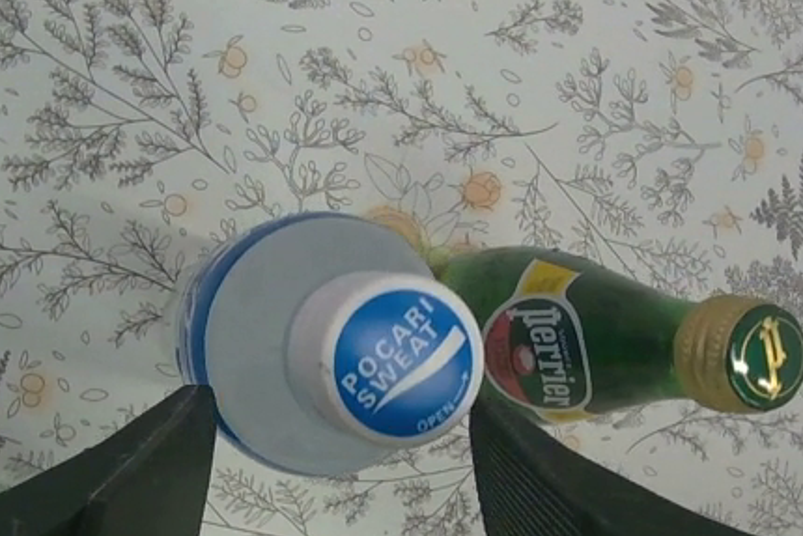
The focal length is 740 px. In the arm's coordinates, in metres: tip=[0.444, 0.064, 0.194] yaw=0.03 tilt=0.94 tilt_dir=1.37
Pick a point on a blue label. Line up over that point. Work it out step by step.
Blue label: at (402, 352)
Going straight down, the gripper lands at: (337, 405)
Offset right in the image ≈ 0.001 m
Offset up in the image ≈ 0.011 m
Image right, in the arm's axes = (cos(yaw), sin(yaw)) = (cos(0.03), sin(0.03)) = (1.000, 0.030)
Image up, in the arm's axes = (-sin(yaw), cos(yaw)) = (-0.030, 1.000)
Move = offset right × image right + offset up × image up = 0.001 × (1.000, 0.030) + 0.011 × (-0.030, 1.000) = (0.001, 0.011) m
New position = tip + move = (0.444, 0.064) + (0.001, 0.011) = (0.445, 0.075) m
Distance to move = √(0.001² + 0.011²) = 0.011 m
Lined up to begin with (within 0.02 m)? 0.011 < 0.02, so yes
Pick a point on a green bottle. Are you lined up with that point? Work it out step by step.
Green bottle: at (585, 342)
Going straight down, the gripper lands at: (337, 405)
Offset right in the image ≈ 0.085 m
Offset up in the image ≈ 0.012 m
Image right, in the arm's axes = (cos(yaw), sin(yaw)) = (cos(0.03), sin(0.03)) = (1.000, 0.030)
Image up, in the arm's axes = (-sin(yaw), cos(yaw)) = (-0.030, 1.000)
Move = offset right × image right + offset up × image up = 0.085 × (1.000, 0.030) + 0.012 × (-0.030, 1.000) = (0.085, 0.015) m
New position = tip + move = (0.444, 0.064) + (0.085, 0.015) = (0.529, 0.079) m
Distance to move = √(0.085² + 0.015²) = 0.086 m
Lined up (within 0.02 m)? 0.086 ≥ 0.02, so no
